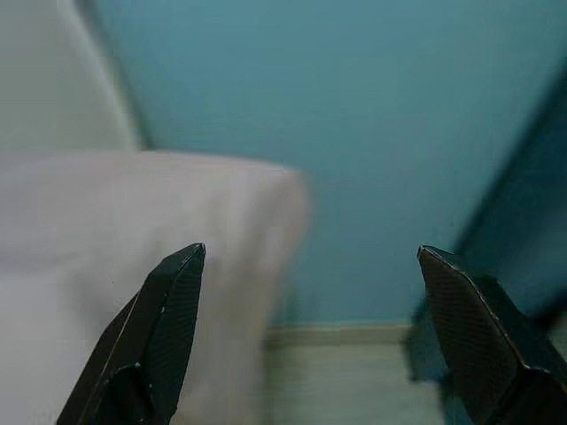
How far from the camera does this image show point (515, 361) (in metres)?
0.067

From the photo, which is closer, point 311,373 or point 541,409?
point 541,409

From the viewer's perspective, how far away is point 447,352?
0.092 metres

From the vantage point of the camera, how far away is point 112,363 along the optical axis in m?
0.067

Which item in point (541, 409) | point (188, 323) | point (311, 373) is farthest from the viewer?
point (311, 373)

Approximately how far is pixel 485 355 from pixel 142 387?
7.1cm

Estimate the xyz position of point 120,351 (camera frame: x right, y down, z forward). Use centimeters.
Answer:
(-3.2, 2.8, 6.9)

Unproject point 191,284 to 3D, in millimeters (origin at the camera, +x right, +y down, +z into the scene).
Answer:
(-25, 21, 98)

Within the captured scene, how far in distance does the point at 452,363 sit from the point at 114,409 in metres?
0.076

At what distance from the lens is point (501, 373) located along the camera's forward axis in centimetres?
7.0

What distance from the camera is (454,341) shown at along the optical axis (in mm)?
89

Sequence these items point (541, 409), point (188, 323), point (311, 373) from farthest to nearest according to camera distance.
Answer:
point (311, 373) > point (188, 323) > point (541, 409)

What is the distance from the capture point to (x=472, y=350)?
8.1 cm

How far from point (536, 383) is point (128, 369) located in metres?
0.074

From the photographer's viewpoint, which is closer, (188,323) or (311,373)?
(188,323)

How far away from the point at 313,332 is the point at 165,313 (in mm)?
825

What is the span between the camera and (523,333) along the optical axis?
7.1cm

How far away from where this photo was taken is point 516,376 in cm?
6.7

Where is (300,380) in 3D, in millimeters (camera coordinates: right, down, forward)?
(39, 401, 835)

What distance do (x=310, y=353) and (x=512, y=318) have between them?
33.13 inches

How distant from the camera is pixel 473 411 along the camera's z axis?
0.076 metres

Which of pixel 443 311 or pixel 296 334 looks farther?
pixel 296 334

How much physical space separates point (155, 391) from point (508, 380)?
70 mm
